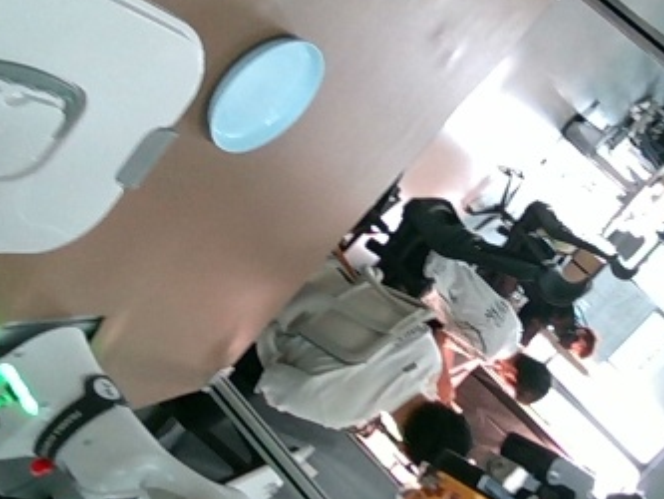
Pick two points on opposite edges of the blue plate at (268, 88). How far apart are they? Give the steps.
Actual size ≈ 18.1 cm
Opposite edges: (214, 143), (312, 45)
Size in the image = √((312 - 214)² + (143 - 45)²) = 139 px
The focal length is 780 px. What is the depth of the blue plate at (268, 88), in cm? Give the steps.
Depth = focal length × actual size / size in the image = 780 × 18.1 / 139 = 101.6 cm
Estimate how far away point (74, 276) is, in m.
1.02
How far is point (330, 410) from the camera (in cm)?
229.1
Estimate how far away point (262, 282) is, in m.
1.53
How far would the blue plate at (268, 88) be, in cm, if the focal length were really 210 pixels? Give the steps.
Depth = focal length × actual size / size in the image = 210 × 18.1 / 139 = 27.3 cm
